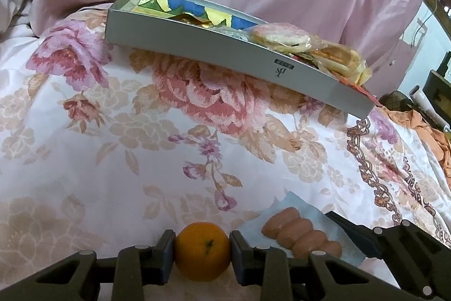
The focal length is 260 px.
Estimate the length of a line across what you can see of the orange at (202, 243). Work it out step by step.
Actual size ≈ 3.3 cm
Endpoints: (202, 221), (202, 281)
Size in the image = 281 − 221 = 60 px
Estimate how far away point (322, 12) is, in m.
0.52
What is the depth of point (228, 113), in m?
0.29
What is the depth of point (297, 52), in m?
0.26
